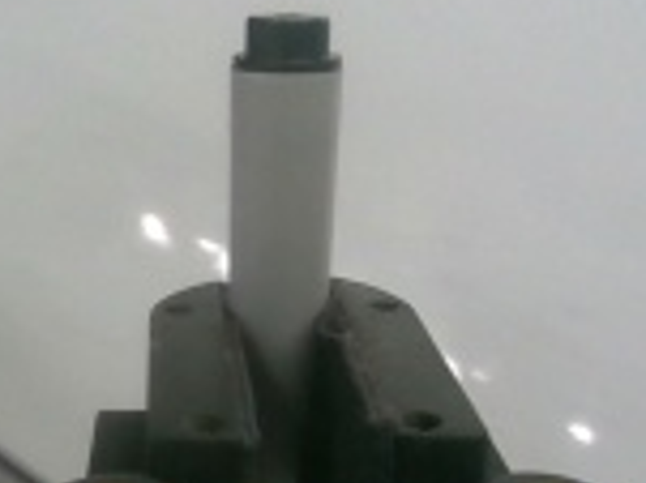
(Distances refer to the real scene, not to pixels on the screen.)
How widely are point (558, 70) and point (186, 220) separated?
0.323ft

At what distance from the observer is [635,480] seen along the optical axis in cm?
20.0

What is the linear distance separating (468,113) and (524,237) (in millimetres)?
35

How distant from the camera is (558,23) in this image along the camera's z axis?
0.241 metres

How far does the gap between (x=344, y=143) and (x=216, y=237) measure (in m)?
0.041

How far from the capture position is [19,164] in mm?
263

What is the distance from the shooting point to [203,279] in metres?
0.238

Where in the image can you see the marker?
(284,156)

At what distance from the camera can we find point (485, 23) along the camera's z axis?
245 millimetres

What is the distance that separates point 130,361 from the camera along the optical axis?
0.233m

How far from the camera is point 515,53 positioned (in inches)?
9.48

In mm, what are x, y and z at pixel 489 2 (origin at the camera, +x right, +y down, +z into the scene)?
(41, -60, 247)

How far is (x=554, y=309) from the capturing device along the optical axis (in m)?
0.217

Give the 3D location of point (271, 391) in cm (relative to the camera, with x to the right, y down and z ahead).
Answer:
(-0.6, 1.6, 9.7)

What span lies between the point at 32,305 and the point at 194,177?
0.056 meters
